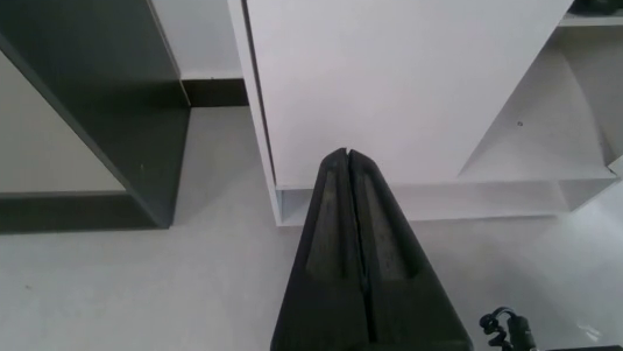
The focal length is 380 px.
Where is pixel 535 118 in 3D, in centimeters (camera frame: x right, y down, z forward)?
(30.7, -7.8, 51.6)

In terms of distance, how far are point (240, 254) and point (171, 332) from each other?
0.14m

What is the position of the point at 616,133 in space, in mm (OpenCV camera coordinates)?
(381, -52, 467)

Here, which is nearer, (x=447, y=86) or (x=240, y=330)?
(x=447, y=86)

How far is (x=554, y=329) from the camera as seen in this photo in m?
0.51

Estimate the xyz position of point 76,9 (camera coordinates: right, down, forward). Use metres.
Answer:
(-0.221, -0.156, 0.362)

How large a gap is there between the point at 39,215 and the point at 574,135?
76.6 centimetres

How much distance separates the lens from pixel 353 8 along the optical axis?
262 mm

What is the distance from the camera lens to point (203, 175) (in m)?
0.63

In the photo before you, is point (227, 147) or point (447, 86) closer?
point (447, 86)

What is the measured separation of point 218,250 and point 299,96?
0.32 m

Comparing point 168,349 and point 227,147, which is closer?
point 168,349

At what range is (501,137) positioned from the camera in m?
0.50

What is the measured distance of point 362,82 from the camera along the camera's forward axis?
0.32m

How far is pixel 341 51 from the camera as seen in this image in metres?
0.29

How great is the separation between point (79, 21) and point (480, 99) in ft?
1.26

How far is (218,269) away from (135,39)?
32.8 centimetres

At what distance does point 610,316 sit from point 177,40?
748 mm

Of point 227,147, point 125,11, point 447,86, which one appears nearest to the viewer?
point 447,86

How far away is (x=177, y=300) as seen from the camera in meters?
0.53

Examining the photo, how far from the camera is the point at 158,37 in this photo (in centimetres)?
55.8

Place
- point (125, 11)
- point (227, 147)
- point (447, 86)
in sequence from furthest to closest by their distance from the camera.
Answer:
point (227, 147) → point (125, 11) → point (447, 86)

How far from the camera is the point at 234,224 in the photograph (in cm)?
58.5
